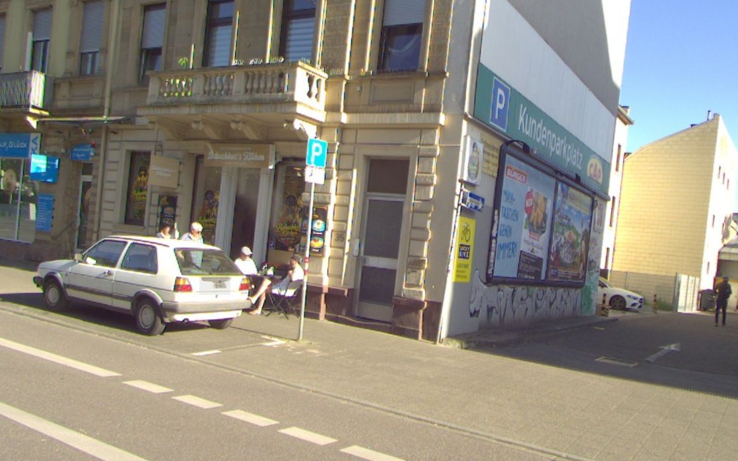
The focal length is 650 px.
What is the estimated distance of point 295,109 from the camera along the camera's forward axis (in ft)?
42.1

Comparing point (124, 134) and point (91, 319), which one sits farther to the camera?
point (124, 134)

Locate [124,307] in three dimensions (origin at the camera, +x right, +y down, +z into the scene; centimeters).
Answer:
(-383, 118, 1037)

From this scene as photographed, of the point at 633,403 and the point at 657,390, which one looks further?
the point at 657,390

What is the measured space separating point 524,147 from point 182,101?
7.50 meters

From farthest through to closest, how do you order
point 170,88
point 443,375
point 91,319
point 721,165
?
point 721,165 → point 170,88 → point 91,319 → point 443,375

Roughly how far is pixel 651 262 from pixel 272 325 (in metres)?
37.3

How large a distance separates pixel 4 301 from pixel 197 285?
469 cm

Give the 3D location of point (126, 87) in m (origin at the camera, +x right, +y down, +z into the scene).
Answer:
(-6.27, -3.55, 17.48)

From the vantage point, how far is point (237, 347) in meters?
9.91

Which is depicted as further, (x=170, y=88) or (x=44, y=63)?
(x=44, y=63)

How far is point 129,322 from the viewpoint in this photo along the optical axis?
11.1 m

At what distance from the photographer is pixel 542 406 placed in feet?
25.9

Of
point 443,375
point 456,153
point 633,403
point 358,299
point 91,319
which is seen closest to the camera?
point 633,403

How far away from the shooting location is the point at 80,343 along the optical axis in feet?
30.1

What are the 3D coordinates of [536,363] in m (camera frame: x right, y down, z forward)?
(2.92, 2.23, 11.06)

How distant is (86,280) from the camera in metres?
10.9

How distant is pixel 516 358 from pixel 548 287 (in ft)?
19.9

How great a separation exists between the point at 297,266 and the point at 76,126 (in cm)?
872

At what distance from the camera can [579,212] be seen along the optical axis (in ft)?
61.8

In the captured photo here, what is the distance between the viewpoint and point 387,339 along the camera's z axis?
11.8 m

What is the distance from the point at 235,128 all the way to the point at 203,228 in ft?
10.1

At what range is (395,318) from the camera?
1251 centimetres
